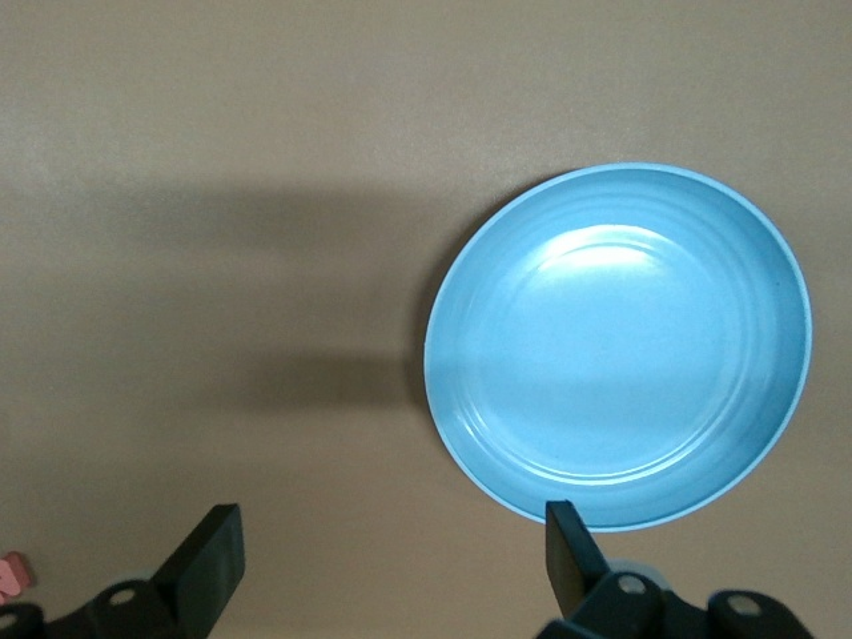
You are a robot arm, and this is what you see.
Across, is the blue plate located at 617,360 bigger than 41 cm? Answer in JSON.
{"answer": false}
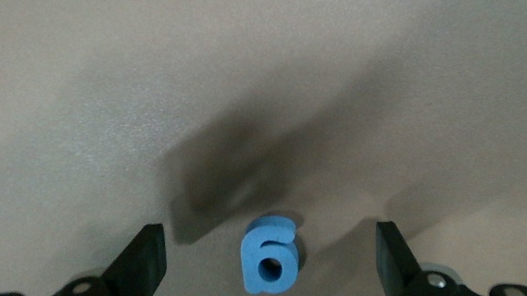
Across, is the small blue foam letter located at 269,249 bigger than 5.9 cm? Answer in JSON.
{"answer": false}
